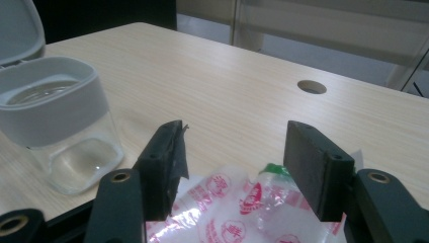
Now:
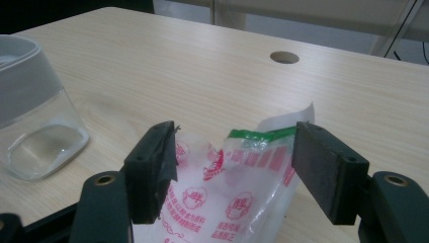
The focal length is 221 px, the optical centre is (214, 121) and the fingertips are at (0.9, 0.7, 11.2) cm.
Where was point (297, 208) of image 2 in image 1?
out of view
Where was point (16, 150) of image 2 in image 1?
[56, 161]
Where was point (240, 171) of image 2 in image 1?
[281, 210]
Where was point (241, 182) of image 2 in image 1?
[283, 222]
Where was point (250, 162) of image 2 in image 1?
[291, 201]
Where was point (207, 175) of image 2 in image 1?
[245, 209]
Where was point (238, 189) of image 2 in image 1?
[281, 230]
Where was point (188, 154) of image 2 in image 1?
[230, 187]
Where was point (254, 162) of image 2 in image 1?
[295, 202]
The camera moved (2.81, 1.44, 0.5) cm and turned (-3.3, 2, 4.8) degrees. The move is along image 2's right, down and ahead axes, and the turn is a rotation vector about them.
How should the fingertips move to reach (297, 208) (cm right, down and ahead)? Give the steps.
Match in image 1: out of view, so can't triangulate
Depth by eye ≈ 17.9 cm
Right of the camera = (x − centre x) × depth / focal length = (297 − 214) × 17.9 / 221 = 6.7 cm
Down from the camera = (y − centre y) × depth / focal length = (208 − 121) × 17.9 / 221 = 7.0 cm
Offset = (right, down, depth) − fingertips = (6.7, 7.0, 17.9) − (0.9, 0.7, 11.2) = (5.8, 6.3, 6.7) cm
Between the fingers? no
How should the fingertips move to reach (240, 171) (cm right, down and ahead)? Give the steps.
Match in image 1: (281, 210)
Lens distortion: small
Without the rotation = (281, 210) rotated by (3.3, -2, -4.8) degrees = (278, 189)
Shift in x = 278 − 240 = 38 px
Pixels from centre = 278 − 214 = 64 px
Depth = (focal length × move right − pixels from centre × move ahead) / shift = (221 × 2.81 − 64 × 0.5) / 38 = (621.01 − 32) / 38 = 589.01 / 38 = 15.5 cm
Right of the camera = (x − centre x) × depth / focal length = (240 − 214) × 15.5 / 221 = 1.8 cm
Down from the camera = (y − centre y) × depth / focal length = (171 − 121) × 15.5 / 221 = 3.5 cm
Offset = (right, down, depth) − fingertips = (1.8, 3.5, 15.5) − (0.9, 0.7, 11.2) = (0.9, 2.8, 4.3) cm
Between the fingers? no
